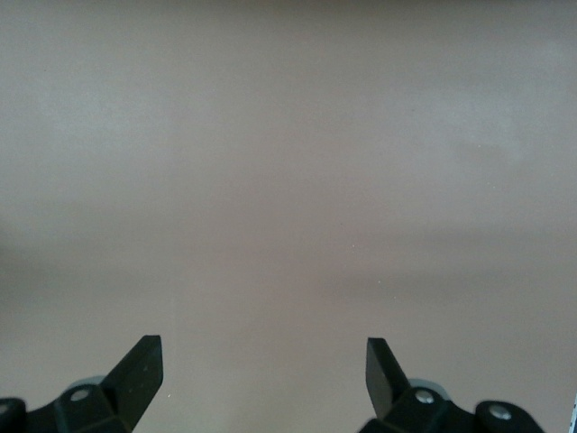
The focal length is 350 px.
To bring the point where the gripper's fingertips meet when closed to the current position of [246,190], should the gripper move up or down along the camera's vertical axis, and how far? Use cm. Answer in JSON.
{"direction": "up", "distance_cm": 10.4}

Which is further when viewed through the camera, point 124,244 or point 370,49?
point 124,244

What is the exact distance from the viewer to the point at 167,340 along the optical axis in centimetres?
60.9

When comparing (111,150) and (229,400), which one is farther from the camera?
(229,400)

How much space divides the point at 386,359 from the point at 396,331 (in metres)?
0.543

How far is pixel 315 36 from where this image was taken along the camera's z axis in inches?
21.06

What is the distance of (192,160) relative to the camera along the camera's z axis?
0.559 metres

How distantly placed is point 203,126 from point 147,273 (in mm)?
263

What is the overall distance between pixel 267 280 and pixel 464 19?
0.524m

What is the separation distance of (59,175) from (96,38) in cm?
22.0

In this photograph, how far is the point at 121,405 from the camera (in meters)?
0.115

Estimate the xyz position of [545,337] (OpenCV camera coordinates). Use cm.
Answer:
(47.1, 22.2, 63.9)

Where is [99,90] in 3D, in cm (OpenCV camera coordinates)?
(-29.6, -19.7, 53.5)

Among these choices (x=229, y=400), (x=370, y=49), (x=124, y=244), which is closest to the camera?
(x=370, y=49)

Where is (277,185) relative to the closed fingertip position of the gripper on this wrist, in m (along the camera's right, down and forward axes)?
(-0.011, -0.113, 0.408)

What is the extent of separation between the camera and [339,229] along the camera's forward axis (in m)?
0.589

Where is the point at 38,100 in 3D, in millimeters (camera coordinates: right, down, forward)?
(-390, -181, 534)

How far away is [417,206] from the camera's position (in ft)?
1.928

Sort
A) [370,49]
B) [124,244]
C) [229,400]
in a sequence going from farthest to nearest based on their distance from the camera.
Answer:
1. [229,400]
2. [124,244]
3. [370,49]

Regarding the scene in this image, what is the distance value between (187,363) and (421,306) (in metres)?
0.428

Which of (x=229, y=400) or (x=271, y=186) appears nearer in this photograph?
(x=271, y=186)

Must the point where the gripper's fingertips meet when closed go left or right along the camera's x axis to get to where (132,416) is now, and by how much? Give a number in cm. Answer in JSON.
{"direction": "left", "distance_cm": 4.6}

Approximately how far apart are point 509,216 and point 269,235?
416 mm

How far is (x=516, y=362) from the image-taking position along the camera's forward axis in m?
0.644

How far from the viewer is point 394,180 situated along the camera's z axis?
57.9cm

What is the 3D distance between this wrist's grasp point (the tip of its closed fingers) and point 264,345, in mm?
486

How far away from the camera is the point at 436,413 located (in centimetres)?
9.7
